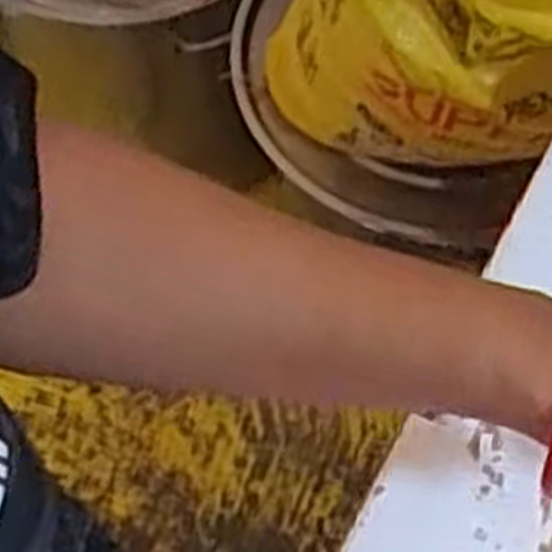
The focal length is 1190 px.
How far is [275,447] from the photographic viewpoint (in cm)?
140.0

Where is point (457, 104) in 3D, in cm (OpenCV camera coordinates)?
(12.9, -12.1, 82.6)

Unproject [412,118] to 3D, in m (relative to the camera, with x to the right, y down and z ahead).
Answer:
(0.106, -0.122, 0.911)

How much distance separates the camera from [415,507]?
22.41 inches

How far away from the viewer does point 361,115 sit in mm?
1040

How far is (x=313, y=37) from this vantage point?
1025mm

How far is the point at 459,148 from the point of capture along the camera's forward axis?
3.056 ft

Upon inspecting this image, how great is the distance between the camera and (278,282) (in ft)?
1.24

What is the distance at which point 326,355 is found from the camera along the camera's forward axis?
1.238ft

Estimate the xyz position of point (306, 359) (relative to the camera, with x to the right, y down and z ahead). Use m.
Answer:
(0.010, 0.026, 0.381)

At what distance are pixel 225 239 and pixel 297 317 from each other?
36 mm

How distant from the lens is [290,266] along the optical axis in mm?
380

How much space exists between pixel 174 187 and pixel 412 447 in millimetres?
242

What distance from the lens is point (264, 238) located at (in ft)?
1.26
